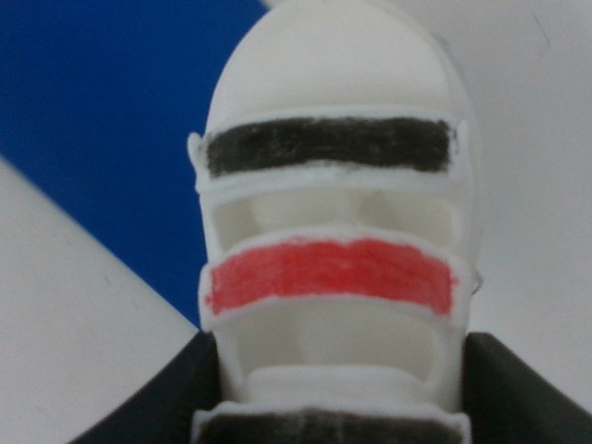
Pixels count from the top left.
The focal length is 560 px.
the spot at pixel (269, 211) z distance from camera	4.4 in
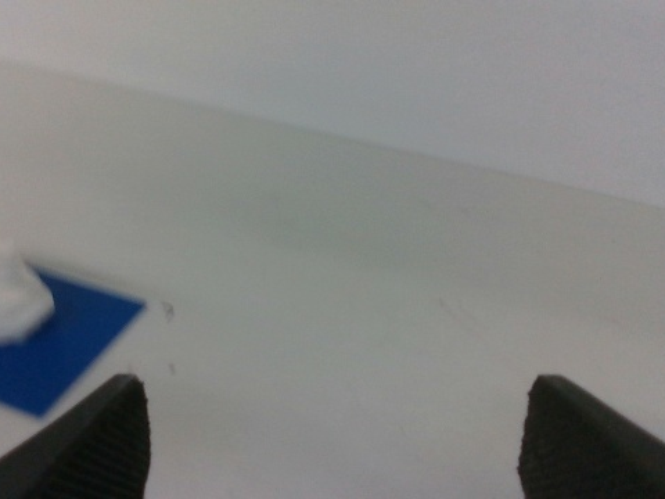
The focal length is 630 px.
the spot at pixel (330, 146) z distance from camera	23.9 in
